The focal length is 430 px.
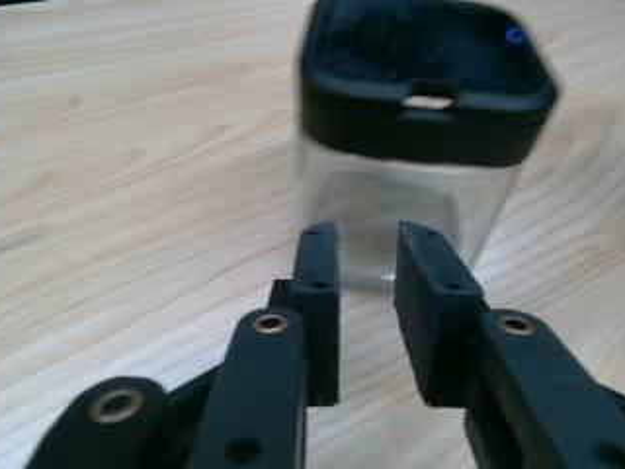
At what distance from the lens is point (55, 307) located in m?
0.161

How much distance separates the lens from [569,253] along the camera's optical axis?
18.5cm

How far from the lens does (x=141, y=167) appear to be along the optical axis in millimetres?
216

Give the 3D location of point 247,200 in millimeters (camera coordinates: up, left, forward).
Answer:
(16, 31, 203)

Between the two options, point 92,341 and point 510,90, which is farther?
point 92,341

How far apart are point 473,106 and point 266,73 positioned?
8.19 inches

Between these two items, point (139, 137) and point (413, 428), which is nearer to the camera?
point (413, 428)

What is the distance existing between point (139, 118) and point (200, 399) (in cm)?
21.5

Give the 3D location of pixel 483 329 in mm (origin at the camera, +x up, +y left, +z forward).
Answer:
(-16, -28, 69)

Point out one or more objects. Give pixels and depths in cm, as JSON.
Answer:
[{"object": "jar", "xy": [418, 147], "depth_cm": 11.3}]

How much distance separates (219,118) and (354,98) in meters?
0.158

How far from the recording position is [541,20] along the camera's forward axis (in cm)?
36.7

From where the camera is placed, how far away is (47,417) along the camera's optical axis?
5.30 inches

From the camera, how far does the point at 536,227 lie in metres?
0.195

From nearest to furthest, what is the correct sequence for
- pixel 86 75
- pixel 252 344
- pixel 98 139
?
1. pixel 252 344
2. pixel 98 139
3. pixel 86 75

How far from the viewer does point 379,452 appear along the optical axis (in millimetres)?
130

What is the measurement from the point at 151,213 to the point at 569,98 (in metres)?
0.271

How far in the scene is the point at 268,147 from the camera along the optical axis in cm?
23.0
